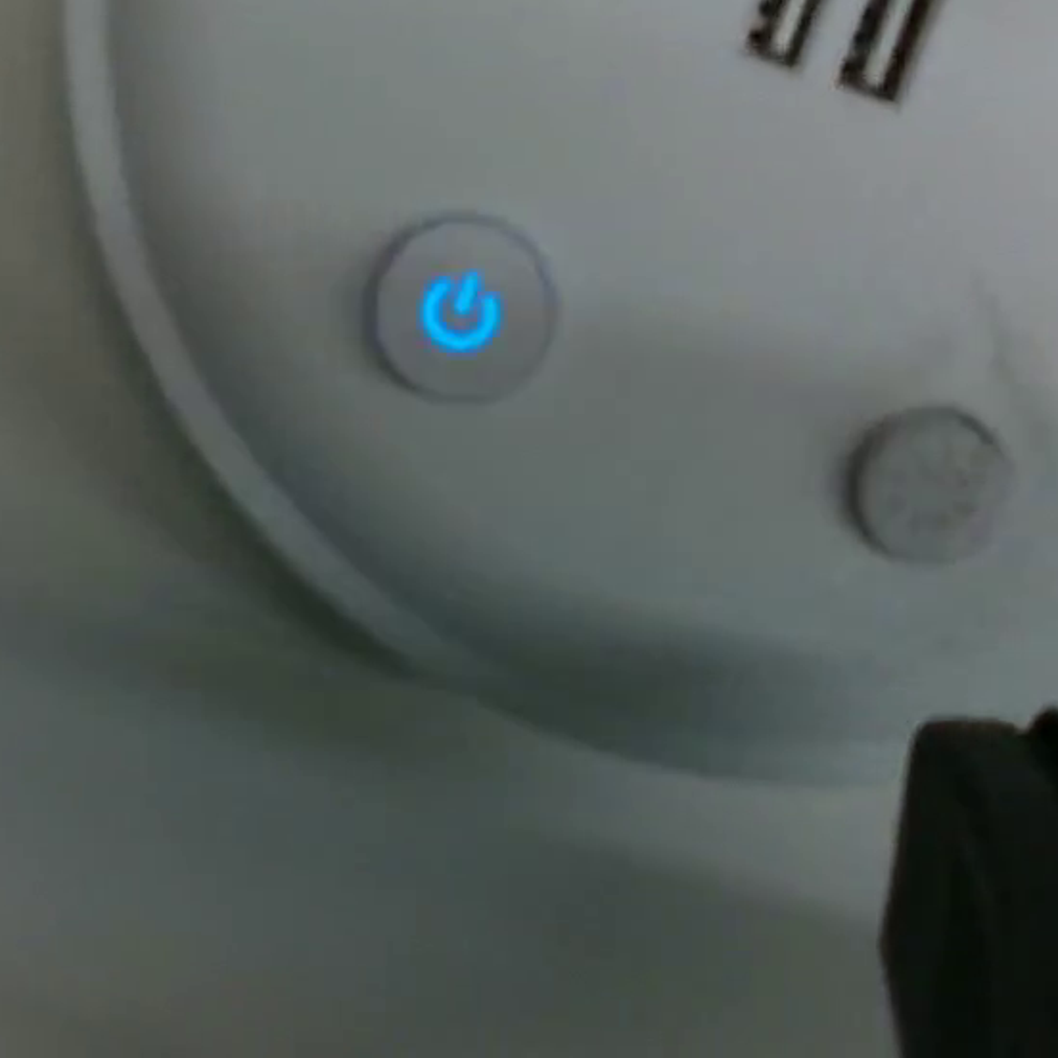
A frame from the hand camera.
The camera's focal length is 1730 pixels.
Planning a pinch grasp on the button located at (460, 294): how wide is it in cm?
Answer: 1.5
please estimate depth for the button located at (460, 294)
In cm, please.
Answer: 14.4
